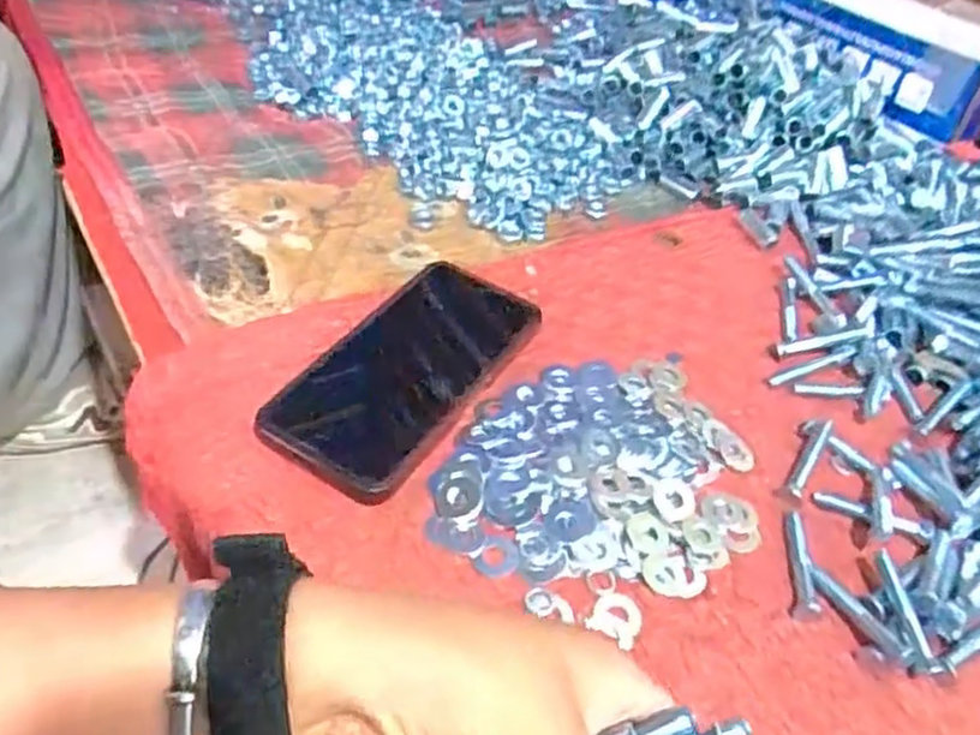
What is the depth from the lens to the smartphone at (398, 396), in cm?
44.6
